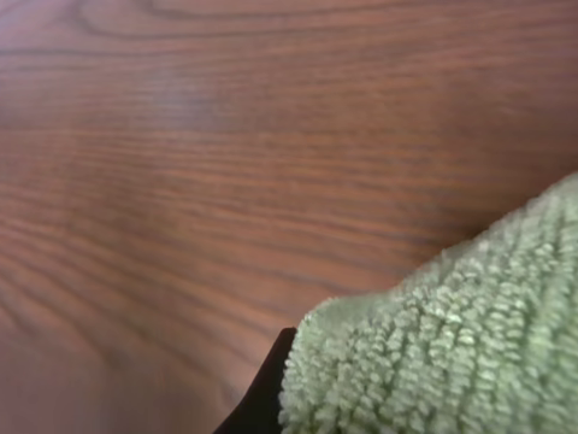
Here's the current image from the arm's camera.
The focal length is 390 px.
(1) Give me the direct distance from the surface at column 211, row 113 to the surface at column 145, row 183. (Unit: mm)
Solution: Roughly 58 millimetres.
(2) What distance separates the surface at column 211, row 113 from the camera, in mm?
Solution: It's 226 millimetres away.
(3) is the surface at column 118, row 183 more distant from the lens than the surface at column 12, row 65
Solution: No.
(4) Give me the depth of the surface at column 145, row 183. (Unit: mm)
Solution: It's about 237 millimetres away.
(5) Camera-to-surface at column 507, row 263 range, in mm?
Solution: 99 millimetres or so.
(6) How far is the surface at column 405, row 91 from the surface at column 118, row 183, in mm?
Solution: They're about 180 millimetres apart.
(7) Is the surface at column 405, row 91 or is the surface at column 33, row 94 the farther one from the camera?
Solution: The surface at column 33, row 94 is the more distant one.
